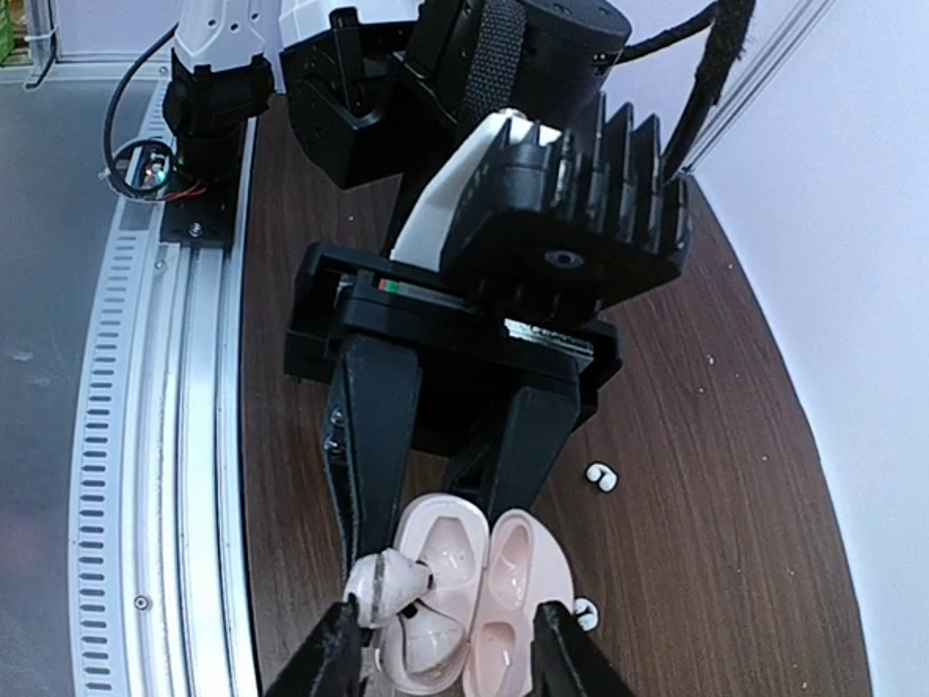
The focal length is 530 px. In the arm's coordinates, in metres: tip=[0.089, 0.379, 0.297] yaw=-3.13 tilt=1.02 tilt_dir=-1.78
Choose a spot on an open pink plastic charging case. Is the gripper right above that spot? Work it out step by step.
Open pink plastic charging case: pixel (517, 561)
Where the gripper would land: (425, 632)
Gap right in the picture ≈ 0.020 m
Gap up in the picture ≈ 0.016 m
Picture right, in the arm's axes = (cos(yaw), sin(yaw)) = (cos(-3.13), sin(-3.13)) = (-1.000, -0.012)
Picture up, in the arm's axes = (-sin(yaw), cos(yaw)) = (0.012, -1.000)
Move = gap right × picture right + gap up × picture up = 0.020 × (-1.000, -0.012) + 0.016 × (0.012, -1.000) = (-0.020, -0.016) m
Goal = tip + move = (0.089, 0.379) + (-0.020, -0.016) = (0.069, 0.363) m
Distance to move = √((-0.020)² + (-0.016)²) = 0.026 m
Lined up (within 0.02 m)? 0.026 ≥ 0.02, so no
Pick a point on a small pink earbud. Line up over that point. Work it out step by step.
Small pink earbud: pixel (385, 575)
Where the gripper would land: (425, 632)
Gap right in the picture ≈ -0.009 m
Gap up in the picture ≈ 0.012 m
Picture right, in the arm's axes = (cos(yaw), sin(yaw)) = (cos(-3.13), sin(-3.13)) = (-1.000, -0.012)
Picture up, in the arm's axes = (-sin(yaw), cos(yaw)) = (0.012, -1.000)
Move = gap right × picture right + gap up × picture up = -0.009 × (-1.000, -0.012) + 0.012 × (0.012, -1.000) = (0.009, -0.012) m
Goal = tip + move = (0.089, 0.379) + (0.009, -0.012) = (0.098, 0.367) m
Distance to move = √(0.009² + (-0.012)²) = 0.015 m
Lined up already (within 0.02 m)? 0.015 < 0.02, so yes
